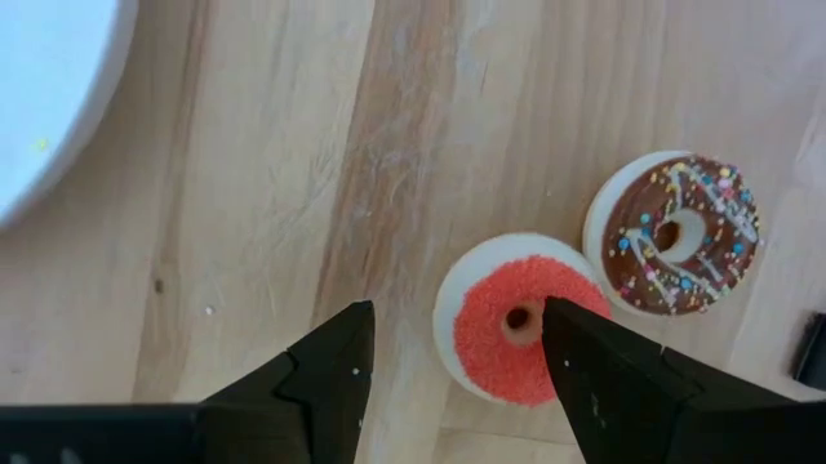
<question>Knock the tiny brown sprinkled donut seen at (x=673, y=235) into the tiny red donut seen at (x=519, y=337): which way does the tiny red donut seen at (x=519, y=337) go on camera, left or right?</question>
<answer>left</answer>
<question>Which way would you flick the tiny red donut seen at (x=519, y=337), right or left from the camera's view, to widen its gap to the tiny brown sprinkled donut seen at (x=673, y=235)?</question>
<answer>left</answer>
